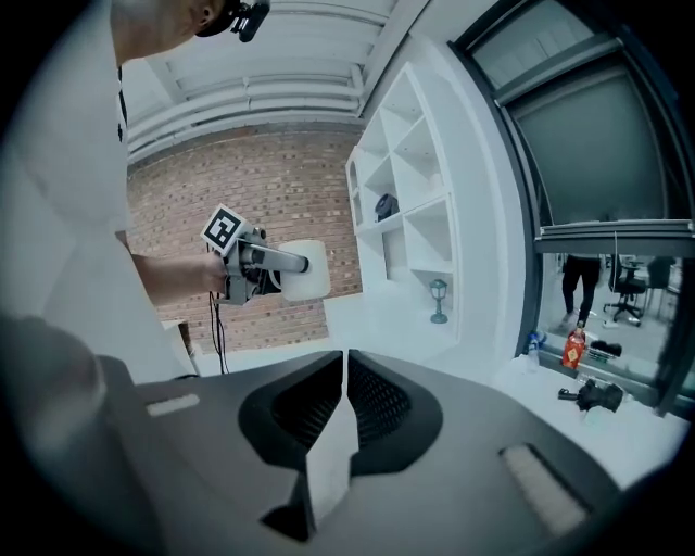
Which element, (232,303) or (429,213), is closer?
(232,303)

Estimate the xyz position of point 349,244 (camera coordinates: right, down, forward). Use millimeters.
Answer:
(9, -266, 1529)

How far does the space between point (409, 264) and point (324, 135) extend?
62.48 inches

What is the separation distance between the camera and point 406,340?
577mm

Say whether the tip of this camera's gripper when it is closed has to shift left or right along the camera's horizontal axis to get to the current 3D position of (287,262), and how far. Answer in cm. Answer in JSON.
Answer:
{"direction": "left", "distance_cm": 7.9}

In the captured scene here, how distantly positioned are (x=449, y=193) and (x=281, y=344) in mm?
1643

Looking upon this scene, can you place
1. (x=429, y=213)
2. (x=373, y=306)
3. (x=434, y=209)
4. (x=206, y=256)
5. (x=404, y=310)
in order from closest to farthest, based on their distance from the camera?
(x=206, y=256)
(x=434, y=209)
(x=429, y=213)
(x=404, y=310)
(x=373, y=306)

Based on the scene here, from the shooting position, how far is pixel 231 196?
47.43 inches

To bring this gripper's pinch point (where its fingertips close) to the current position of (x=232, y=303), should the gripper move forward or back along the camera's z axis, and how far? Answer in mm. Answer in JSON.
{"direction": "forward", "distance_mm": 131}

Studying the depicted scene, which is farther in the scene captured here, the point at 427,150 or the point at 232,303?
the point at 427,150

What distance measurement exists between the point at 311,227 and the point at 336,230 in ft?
0.75

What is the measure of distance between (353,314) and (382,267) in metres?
0.66

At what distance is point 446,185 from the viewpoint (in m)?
0.45

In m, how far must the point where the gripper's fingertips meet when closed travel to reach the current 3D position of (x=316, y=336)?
1.53

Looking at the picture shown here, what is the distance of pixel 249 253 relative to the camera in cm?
22.1

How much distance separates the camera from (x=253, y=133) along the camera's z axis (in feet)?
3.89

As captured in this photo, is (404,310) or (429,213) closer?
(429,213)

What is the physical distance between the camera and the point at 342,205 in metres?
1.48

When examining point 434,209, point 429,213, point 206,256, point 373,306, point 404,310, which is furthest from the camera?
point 373,306

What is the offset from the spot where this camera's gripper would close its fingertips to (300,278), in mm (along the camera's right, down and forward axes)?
(-64, -45, 132)

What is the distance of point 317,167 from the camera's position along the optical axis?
1.39 m

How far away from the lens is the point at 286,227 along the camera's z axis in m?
1.36

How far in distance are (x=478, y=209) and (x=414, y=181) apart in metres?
0.36

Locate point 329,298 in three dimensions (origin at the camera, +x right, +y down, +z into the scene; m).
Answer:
(-0.174, 0.233, 1.518)

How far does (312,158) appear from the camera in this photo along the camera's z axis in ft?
4.47

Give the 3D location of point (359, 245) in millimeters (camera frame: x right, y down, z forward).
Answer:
(102, -235, 1403)

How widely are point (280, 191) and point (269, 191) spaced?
9.7 centimetres
